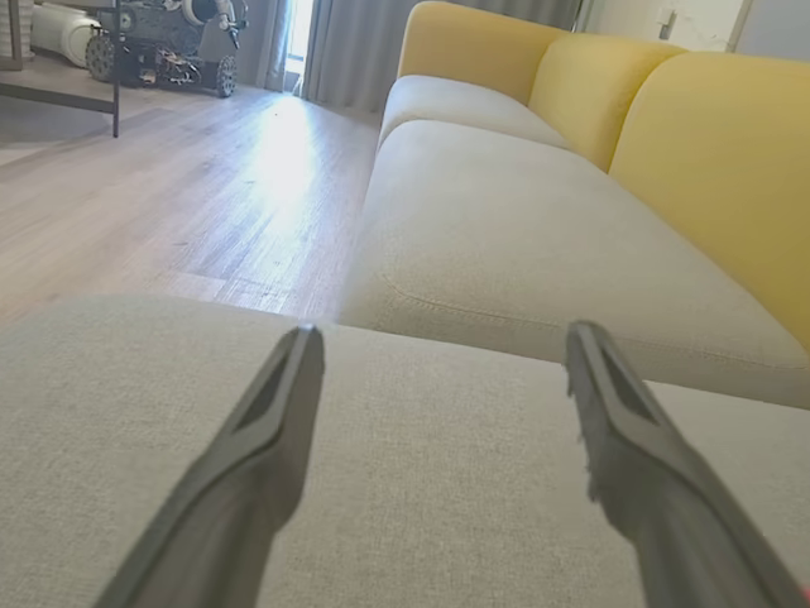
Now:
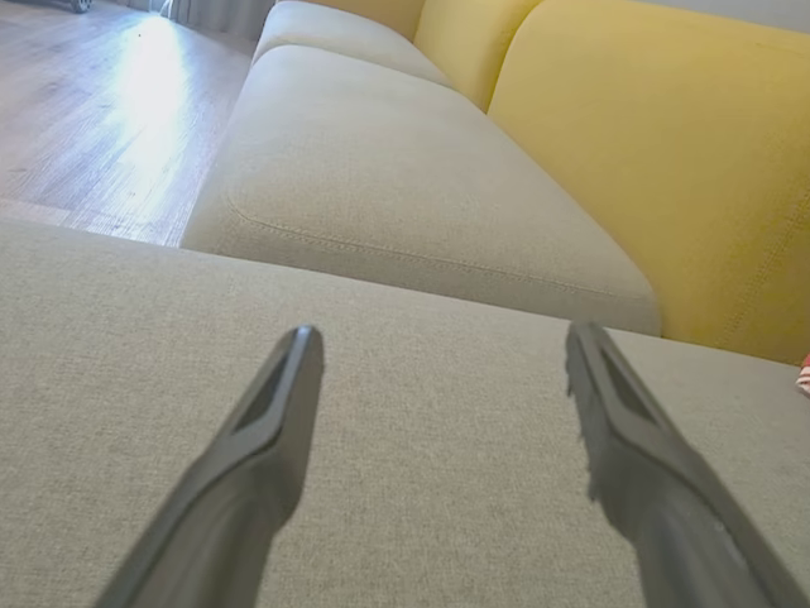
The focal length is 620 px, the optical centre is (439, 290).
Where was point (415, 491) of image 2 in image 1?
[614, 581]
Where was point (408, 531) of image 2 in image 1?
out of view
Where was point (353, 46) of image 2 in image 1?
[474, 116]
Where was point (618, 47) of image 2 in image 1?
[752, 107]
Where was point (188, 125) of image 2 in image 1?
[322, 196]
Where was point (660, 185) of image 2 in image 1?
[809, 247]
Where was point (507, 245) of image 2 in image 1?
[653, 315]
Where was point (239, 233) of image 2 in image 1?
[396, 308]
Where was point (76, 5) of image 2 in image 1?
[222, 91]
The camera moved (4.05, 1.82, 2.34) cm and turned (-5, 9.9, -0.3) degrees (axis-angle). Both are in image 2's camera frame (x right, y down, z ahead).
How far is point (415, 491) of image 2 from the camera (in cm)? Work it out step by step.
Match in image 1: (614, 581)
Lens distortion: small
With the camera's turn undone = (614, 581) rotated by (5, -9.9, 0.3) degrees = (497, 510)
Parallax in x = 497 - 415 = 82 px
Pixels from centre = 497 - 439 = 58 px
Depth = (focal length * move right - pixels from centre * move ahead) / parallax = (620 * 4.05 - 58 * 2.34) / 82 = (2511 - 135.72) / 82 = 2375.28 / 82 = 29.0 cm
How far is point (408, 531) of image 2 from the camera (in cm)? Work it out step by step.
Match in image 1: out of view, so can't triangulate
Depth ≈ 26.1 cm
